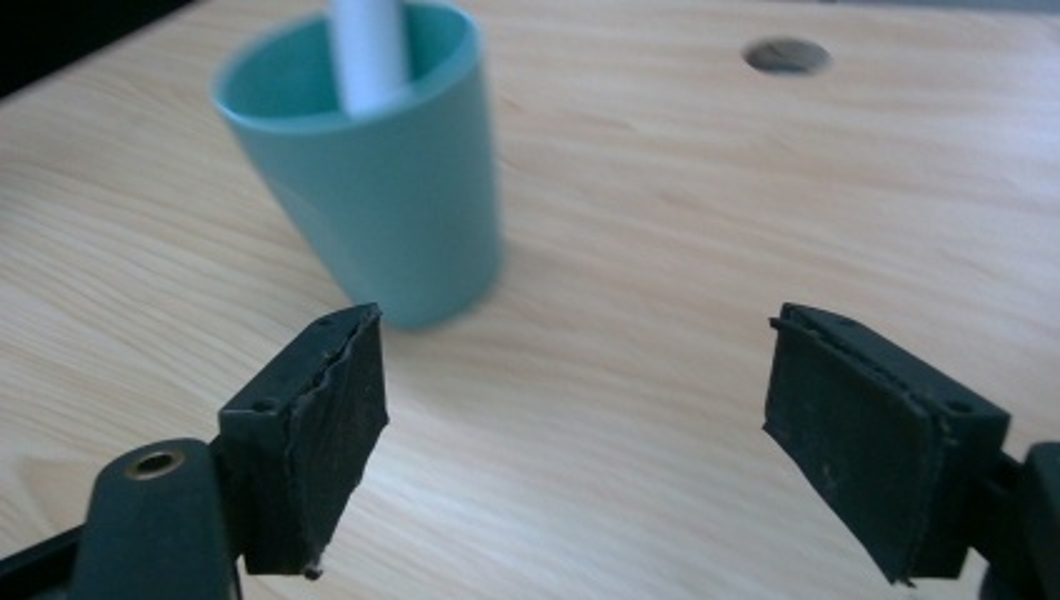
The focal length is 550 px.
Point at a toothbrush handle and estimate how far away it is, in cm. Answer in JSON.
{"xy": [366, 51], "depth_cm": 19.3}
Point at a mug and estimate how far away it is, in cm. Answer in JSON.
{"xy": [381, 188], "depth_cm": 16.9}
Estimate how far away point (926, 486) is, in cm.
6.5
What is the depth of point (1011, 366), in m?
0.186
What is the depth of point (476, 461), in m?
0.185
